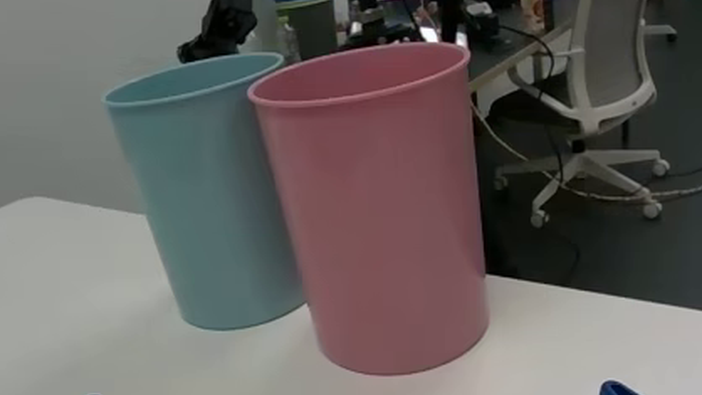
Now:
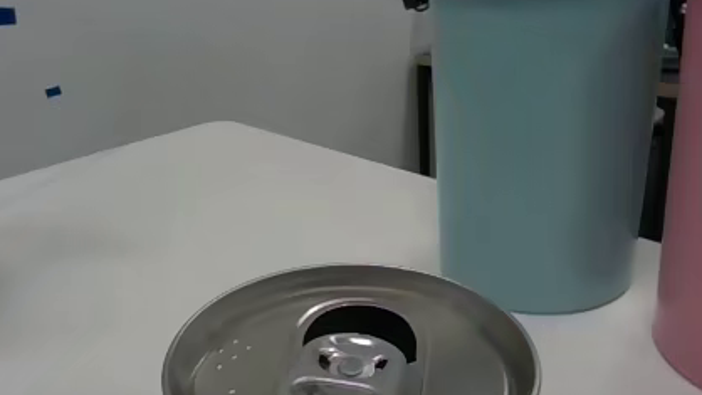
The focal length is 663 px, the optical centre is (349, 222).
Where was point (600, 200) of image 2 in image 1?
[260, 236]
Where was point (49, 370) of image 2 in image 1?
out of view
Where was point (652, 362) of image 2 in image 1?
[310, 348]
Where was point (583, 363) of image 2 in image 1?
[261, 360]
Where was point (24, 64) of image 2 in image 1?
out of view
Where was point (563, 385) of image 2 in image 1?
[241, 379]
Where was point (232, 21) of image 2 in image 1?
[49, 91]
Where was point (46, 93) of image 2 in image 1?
out of view
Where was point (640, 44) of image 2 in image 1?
[252, 123]
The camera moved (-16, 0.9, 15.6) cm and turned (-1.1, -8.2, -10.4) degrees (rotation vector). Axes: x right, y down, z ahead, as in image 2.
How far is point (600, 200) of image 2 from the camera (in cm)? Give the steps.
Same point in image 1: (260, 236)
Lens distortion: small
Without the rotation = (260, 236) rotated by (1.1, 8.2, 10.4) degrees = (355, 216)
Disparity in x = 355 - 600 = -245 px
Pixels from centre = 355 - 349 = 6 px
Depth = (focal length * move right - pixels from centre * move ahead) / disparity = (663 * (-16) - 6 * 15.6) / (-245) = (-10608 - 93.6) / (-245) = -10701.6 / (-245) = 43.7 cm
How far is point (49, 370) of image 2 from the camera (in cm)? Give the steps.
Same point in image 1: out of view, so can't triangulate
Depth ~ 44.4 cm
